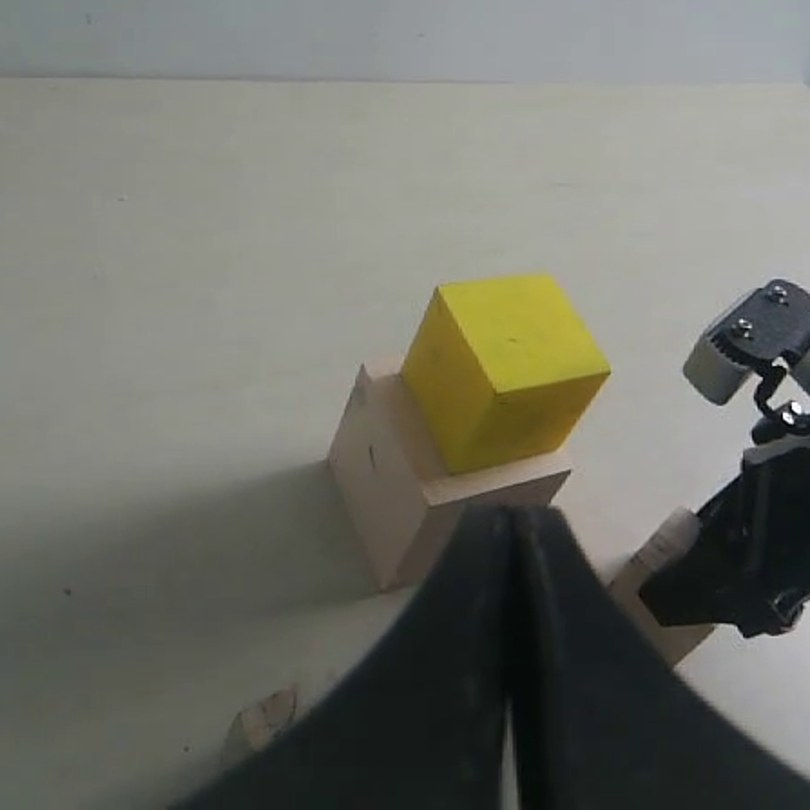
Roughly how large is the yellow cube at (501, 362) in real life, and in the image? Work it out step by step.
True span ~ 8.5 cm
Edges: (463, 283), (545, 451)
Apparent span = sqrt((545 - 463)**2 + (451 - 283)**2) = 187 px
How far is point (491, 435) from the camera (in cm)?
36.9
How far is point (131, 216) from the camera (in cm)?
53.6
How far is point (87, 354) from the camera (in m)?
0.460
